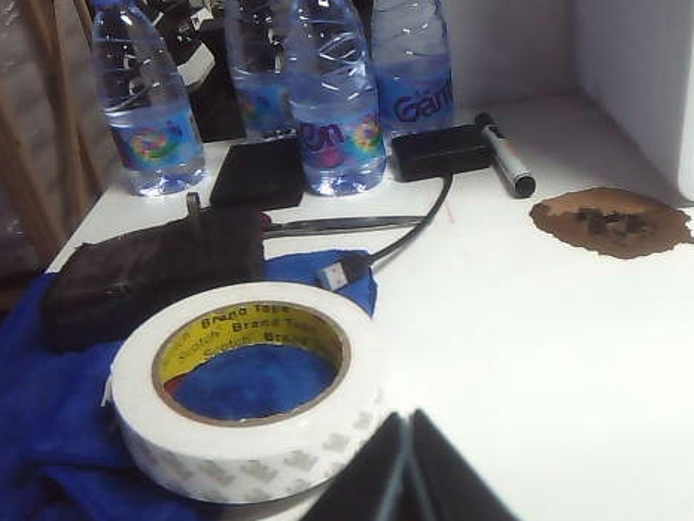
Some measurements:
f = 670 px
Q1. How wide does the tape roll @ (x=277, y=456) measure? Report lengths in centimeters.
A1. 10.9

